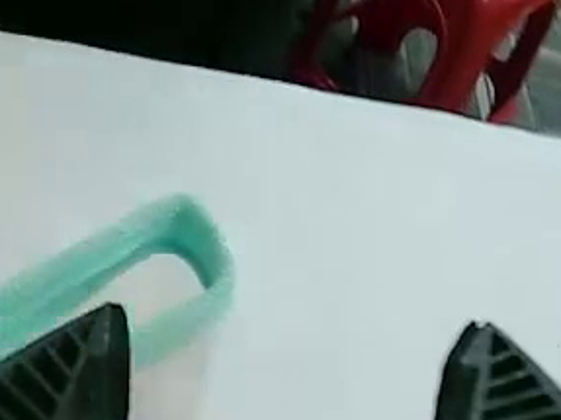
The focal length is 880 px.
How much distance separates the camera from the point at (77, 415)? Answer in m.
about 0.117 m
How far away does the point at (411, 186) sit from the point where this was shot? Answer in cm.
about 50.9 cm
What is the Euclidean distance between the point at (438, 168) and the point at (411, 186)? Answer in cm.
about 2.5 cm
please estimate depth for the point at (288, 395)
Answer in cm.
about 41.1 cm
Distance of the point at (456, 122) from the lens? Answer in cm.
about 55.2 cm
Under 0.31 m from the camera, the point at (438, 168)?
nope
